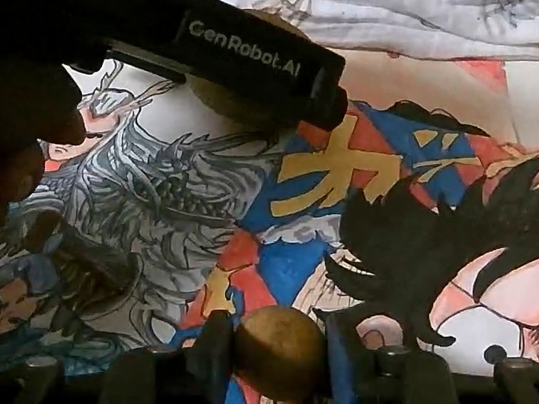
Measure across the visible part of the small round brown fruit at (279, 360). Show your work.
Physical span ≈ 2.4 cm
Endpoints: (279, 306), (279, 401)
Span in the image = 401 − 306 = 95 px
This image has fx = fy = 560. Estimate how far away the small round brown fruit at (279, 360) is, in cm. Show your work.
Depth = focal length × physical span ÷ span in the image = 560 × 2.4 ÷ 95 = 14.1 cm
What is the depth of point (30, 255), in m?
0.210
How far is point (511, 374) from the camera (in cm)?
8.4
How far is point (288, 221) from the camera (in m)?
0.208
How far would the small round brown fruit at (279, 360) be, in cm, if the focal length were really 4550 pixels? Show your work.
Depth = focal length × physical span ÷ span in the image = 4550 × 2.4 ÷ 95 = 114.9 cm
